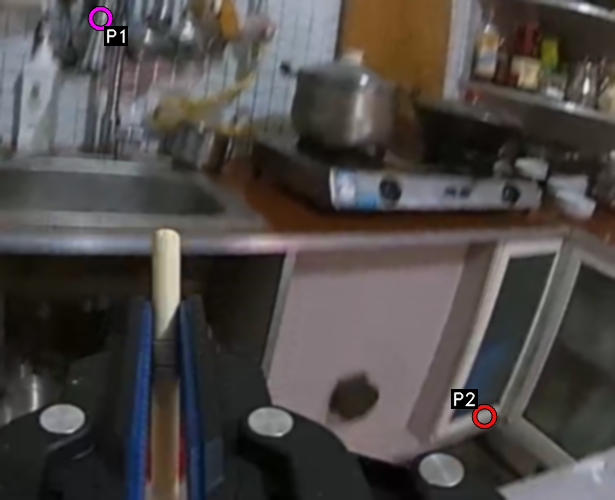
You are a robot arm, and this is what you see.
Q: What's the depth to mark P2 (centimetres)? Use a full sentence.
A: The camera is separated from mark P2 by 156 centimeters.
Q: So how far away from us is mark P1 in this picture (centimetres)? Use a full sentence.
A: By my estimate, mark P1 is 107 centimeters from the camera.
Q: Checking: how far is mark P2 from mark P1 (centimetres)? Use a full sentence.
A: A straight line from mark P2 to mark P1 would be 149 centimeters long.
